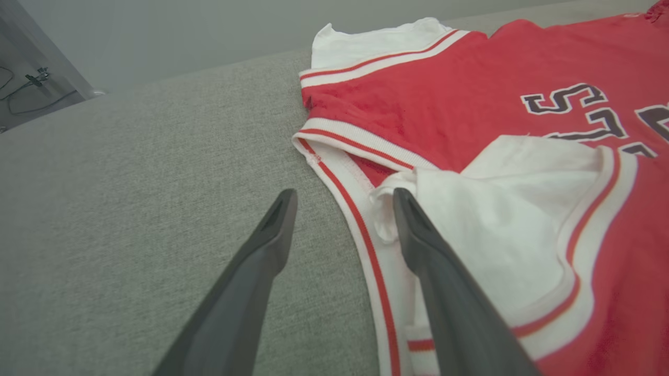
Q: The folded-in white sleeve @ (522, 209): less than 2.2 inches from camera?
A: Nope
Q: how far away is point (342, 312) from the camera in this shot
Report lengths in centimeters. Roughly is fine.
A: That's 11 centimeters.
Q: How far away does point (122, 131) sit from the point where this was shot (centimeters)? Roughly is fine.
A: Looks like 19 centimeters.
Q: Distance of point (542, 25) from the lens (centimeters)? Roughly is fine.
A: I'd say 26 centimeters.
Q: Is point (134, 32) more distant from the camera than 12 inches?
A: Yep
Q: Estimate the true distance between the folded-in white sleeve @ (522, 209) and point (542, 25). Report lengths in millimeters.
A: Just about 275 millimeters.
